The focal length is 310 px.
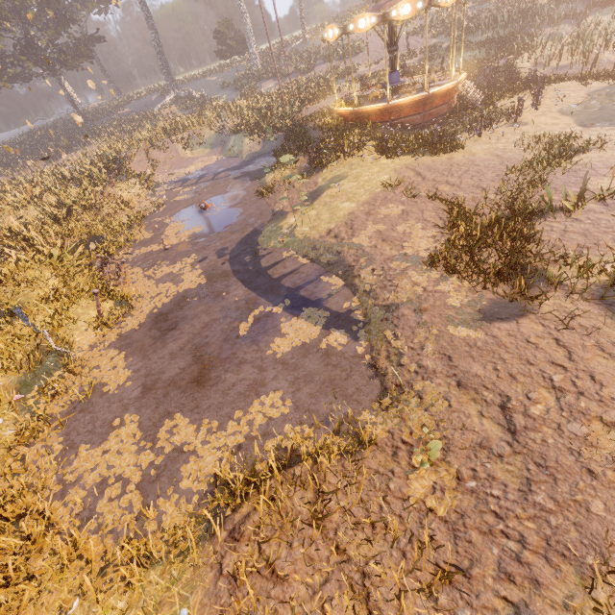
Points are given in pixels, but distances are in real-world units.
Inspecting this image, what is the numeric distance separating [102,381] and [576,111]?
20.2 metres

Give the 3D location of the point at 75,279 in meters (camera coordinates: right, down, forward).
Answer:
(-8.53, -1.04, 11.30)

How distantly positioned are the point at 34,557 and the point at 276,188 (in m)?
14.9

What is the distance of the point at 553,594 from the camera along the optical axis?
3.10 metres

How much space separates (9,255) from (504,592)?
762 inches

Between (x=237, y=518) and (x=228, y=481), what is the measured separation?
850mm

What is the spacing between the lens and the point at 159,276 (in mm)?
11602

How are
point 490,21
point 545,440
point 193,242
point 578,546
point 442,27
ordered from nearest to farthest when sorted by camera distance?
point 578,546 < point 545,440 < point 193,242 < point 490,21 < point 442,27

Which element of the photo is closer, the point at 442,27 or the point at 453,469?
the point at 453,469

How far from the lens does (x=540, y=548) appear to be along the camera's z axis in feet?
11.2

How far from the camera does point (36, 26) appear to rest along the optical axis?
3431 cm

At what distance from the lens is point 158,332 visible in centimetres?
894

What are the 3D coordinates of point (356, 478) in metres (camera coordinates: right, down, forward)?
(0.75, 2.60, 4.69)

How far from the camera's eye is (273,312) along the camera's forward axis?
838 cm

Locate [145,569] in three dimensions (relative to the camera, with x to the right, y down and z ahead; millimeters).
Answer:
(-2283, 3692, 4336)

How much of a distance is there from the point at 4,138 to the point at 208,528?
76.9m

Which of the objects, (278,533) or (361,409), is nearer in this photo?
(278,533)

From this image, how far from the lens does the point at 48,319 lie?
986 cm

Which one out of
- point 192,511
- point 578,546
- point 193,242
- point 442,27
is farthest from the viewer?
point 442,27

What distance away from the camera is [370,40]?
38281mm

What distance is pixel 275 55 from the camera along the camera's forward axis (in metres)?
47.5

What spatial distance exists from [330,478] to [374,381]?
6.60 ft

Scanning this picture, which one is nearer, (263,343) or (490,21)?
(263,343)
